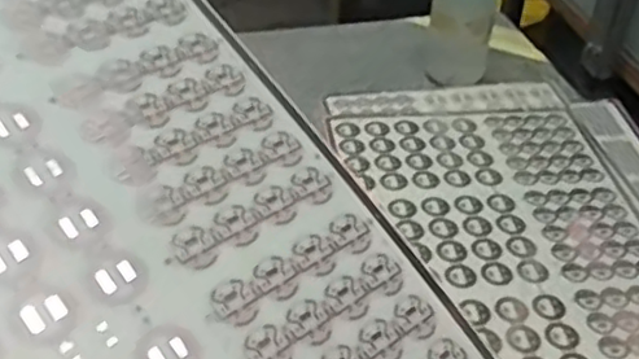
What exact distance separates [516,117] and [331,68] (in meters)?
0.251

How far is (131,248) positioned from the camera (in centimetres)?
32.2

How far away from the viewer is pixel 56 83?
1.170 feet

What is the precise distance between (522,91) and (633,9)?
0.142m

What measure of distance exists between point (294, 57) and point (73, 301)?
2.230 ft

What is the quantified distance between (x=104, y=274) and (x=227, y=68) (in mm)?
125

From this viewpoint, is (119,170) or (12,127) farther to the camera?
(119,170)

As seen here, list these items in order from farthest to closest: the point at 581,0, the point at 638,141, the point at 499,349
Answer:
the point at 581,0 > the point at 638,141 > the point at 499,349

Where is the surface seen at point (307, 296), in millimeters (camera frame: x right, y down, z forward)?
(-5, 49, 333)

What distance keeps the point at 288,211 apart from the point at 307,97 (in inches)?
22.96

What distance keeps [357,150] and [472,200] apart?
0.395 ft

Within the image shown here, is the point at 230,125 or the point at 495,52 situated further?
the point at 495,52

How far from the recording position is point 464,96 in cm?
82.1

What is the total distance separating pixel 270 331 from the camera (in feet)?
1.046

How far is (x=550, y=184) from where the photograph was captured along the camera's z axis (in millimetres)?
708

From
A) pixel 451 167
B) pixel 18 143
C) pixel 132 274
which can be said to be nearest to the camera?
pixel 18 143

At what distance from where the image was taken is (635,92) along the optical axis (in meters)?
0.840

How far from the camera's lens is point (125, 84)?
36.5 cm

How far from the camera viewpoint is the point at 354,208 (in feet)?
1.190

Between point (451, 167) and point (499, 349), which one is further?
point (451, 167)

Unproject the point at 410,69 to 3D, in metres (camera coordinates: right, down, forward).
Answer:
(0.110, -0.133, 0.952)

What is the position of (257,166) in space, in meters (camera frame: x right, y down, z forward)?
(-0.028, -0.006, 0.362)

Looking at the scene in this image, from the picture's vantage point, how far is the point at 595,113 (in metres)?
0.826
